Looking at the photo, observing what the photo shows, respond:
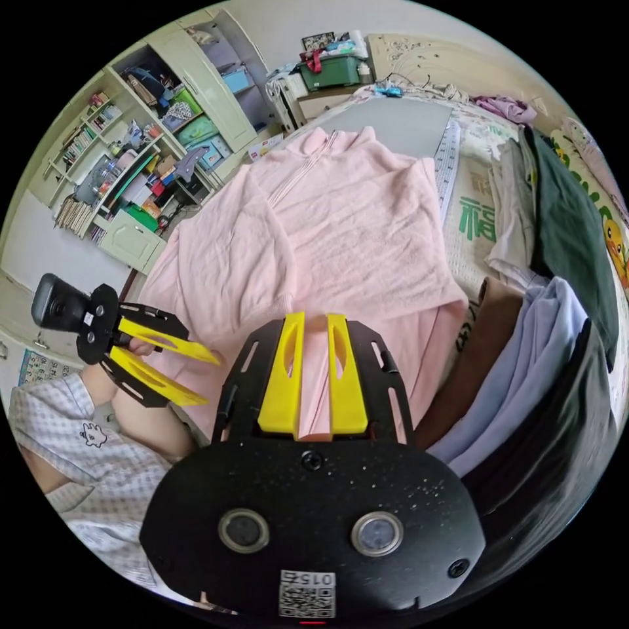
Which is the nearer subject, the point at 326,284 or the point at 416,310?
the point at 416,310

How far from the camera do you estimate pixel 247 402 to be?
0.06m

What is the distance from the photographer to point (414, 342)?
163 mm

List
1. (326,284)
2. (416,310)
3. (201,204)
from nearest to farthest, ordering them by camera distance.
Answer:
(416,310) < (326,284) < (201,204)

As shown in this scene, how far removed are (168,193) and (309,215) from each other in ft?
7.16

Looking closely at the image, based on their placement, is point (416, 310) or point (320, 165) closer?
point (416, 310)

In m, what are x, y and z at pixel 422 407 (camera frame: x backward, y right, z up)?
(-0.137, 0.097, -0.080)

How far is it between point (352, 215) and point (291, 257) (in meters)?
0.10

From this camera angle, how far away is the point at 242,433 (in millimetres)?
54

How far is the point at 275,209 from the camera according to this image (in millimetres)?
267

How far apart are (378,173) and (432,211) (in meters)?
0.13

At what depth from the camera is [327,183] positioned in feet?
0.84

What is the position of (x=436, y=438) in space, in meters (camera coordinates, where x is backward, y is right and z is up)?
(-0.123, 0.110, -0.109)

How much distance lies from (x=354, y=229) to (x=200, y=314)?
0.787 feet

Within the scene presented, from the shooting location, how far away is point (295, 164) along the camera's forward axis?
313 millimetres

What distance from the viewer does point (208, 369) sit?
0.21 metres

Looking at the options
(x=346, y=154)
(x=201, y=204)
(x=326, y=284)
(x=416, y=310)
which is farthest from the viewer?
(x=201, y=204)

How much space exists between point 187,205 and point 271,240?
2042 mm

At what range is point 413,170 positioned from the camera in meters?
0.19

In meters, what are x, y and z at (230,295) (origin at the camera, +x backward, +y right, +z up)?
(-0.228, -0.113, 0.029)

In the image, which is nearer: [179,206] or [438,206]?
[438,206]

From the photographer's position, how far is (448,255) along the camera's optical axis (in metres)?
0.19

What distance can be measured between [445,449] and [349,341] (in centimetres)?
13.9
